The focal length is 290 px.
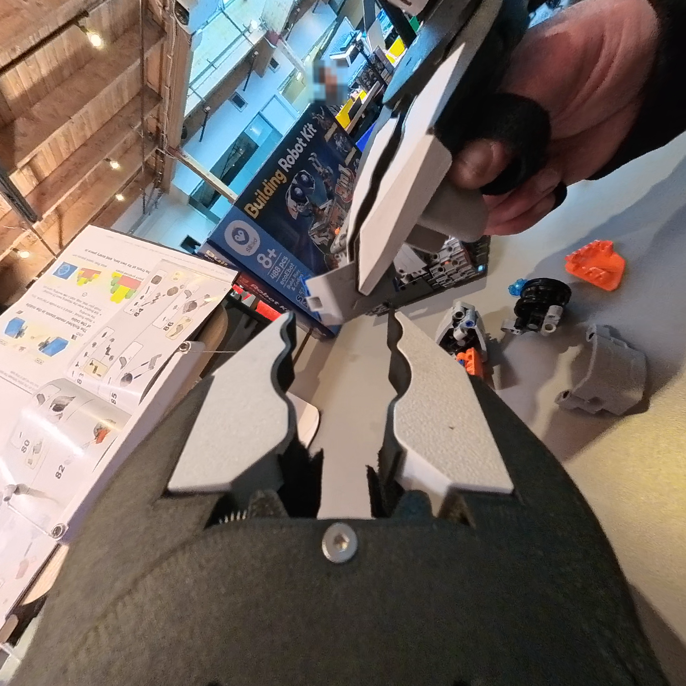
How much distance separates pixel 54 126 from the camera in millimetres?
3395

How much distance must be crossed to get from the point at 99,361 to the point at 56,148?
572.4 cm

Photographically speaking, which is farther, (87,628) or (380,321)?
(380,321)

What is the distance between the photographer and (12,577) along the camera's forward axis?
256mm

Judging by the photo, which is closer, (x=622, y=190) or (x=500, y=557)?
(x=500, y=557)

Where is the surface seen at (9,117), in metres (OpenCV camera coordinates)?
(-3.650, -2.469, 3.150)

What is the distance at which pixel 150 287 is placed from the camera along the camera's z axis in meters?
0.377

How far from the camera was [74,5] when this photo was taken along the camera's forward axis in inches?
105.02

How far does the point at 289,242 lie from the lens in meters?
0.417

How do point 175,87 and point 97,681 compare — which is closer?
point 97,681

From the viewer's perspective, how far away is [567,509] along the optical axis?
0.057 meters

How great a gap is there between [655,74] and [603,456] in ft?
0.596

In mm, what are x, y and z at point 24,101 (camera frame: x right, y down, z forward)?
(-3523, -2672, 3187)

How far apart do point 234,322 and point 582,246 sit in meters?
1.572

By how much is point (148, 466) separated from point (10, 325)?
506 millimetres

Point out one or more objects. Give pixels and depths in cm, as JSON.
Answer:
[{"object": "kit box", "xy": [282, 223], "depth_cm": 41.2}, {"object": "instruction booklet", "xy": [93, 334], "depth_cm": 36.0}, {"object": "grey curved shell", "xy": [609, 374], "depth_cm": 15.1}, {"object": "black wheel assembly", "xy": [538, 304], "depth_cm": 20.0}, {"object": "small grey-and-orange subassembly", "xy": [463, 334], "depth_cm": 21.1}]

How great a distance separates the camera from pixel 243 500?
2.54 inches

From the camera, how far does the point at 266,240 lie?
0.396m
